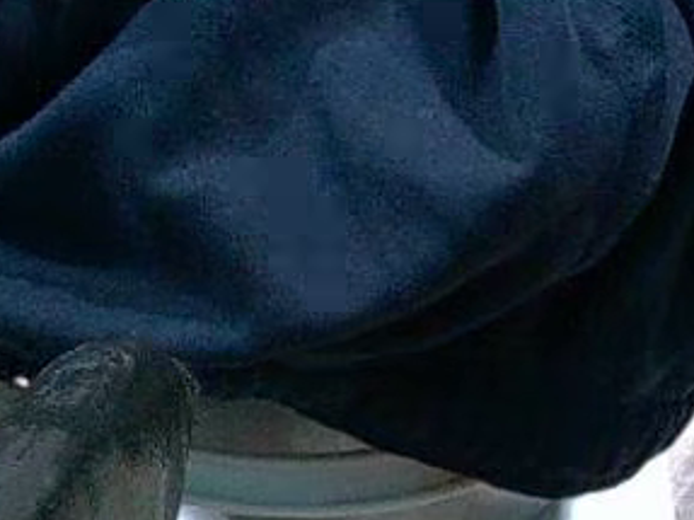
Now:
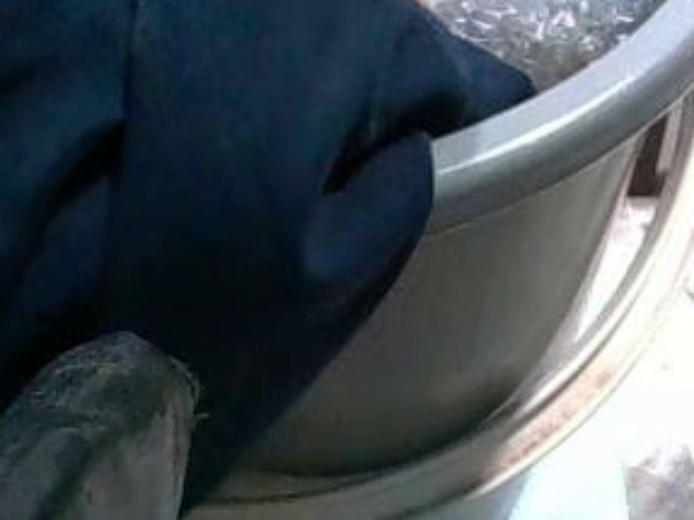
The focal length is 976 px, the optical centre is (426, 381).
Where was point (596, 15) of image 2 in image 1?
out of view
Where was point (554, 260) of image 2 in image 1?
hidden
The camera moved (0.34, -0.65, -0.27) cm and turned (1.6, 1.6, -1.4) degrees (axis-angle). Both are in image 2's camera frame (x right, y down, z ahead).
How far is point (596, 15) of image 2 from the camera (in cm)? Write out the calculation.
Same point in image 1: out of view, so can't triangulate
Depth ≈ 29.3 cm
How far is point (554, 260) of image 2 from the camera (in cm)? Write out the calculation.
Same point in image 1: hidden, so can't triangulate
Depth ≈ 27.4 cm
